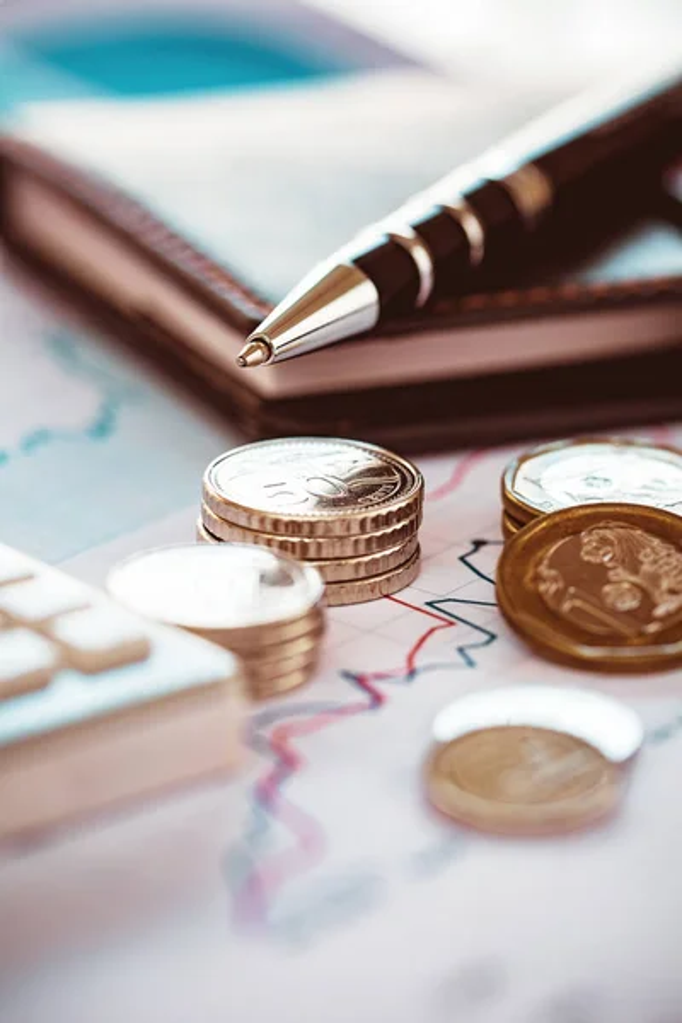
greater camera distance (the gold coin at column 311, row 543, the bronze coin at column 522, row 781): The gold coin.
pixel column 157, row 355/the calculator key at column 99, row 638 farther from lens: Pixel column 157, row 355.
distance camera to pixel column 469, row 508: 29 cm.
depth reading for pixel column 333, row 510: 26 cm.
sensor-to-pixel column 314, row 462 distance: 28 cm.
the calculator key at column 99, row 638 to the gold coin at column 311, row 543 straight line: 4 cm.
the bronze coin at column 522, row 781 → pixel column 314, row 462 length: 6 cm.
